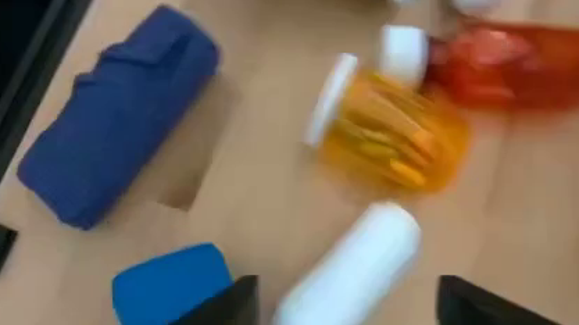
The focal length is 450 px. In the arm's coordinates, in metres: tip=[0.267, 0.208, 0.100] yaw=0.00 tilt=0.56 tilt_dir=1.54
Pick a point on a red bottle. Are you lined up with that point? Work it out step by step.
Red bottle: pixel (506, 67)
Where the gripper would land: (325, 300)
Gap right in the image ≈ 0.084 m
Gap up in the image ≈ 0.106 m
Image right, in the arm's axes = (cos(yaw), sin(yaw)) = (cos(0.00), sin(0.00)) = (1.000, 0.000)
Image up, in the arm's axes = (-sin(yaw), cos(yaw)) = (0.000, 1.000)
Move = gap right · image right + gap up · image up = 0.084 · (1.000, 0.000) + 0.106 · (0.000, 1.000) = (0.084, 0.106) m
Target = tip + move = (0.267, 0.208) + (0.084, 0.106) = (0.351, 0.314) m
Distance to move = √(0.084² + 0.106²) = 0.135 m
Lined up (within 0.02 m)? 0.135 ≥ 0.02, so no
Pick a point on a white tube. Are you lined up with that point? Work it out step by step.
White tube: pixel (324, 310)
Where the gripper would land: (325, 300)
Gap right in the image ≈ -0.001 m
Gap up in the image ≈ -0.004 m
Image right, in the arm's axes = (cos(yaw), sin(yaw)) = (cos(0.00), sin(0.00)) = (1.000, 0.000)
Image up, in the arm's axes = (-sin(yaw), cos(yaw)) = (0.000, 1.000)
Move = gap right · image right + gap up · image up = -0.001 · (1.000, 0.000) + (-0.004) · (0.000, 1.000) = (-0.001, -0.004) m
Target = tip + move = (0.267, 0.208) + (-0.001, -0.004) = (0.266, 0.204) m
Distance to move = √((-0.001)² + (-0.004)²) = 0.004 m
Lined up (within 0.02 m)? 0.004 < 0.02, so yes
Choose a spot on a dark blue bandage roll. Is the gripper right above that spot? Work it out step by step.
Dark blue bandage roll: pixel (132, 97)
Where the gripper would land: (325, 300)
Gap right in the image ≈ -0.079 m
Gap up in the image ≈ 0.080 m
Image right, in the arm's axes = (cos(yaw), sin(yaw)) = (cos(0.00), sin(0.00)) = (1.000, 0.000)
Image up, in the arm's axes = (-sin(yaw), cos(yaw)) = (0.000, 1.000)
Move = gap right · image right + gap up · image up = -0.079 · (1.000, 0.000) + 0.080 · (0.000, 1.000) = (-0.079, 0.080) m
Target = tip + move = (0.267, 0.208) + (-0.079, 0.080) = (0.188, 0.288) m
Distance to move = √((-0.079)² + 0.080²) = 0.112 m
Lined up (within 0.02 m)? 0.112 ≥ 0.02, so no
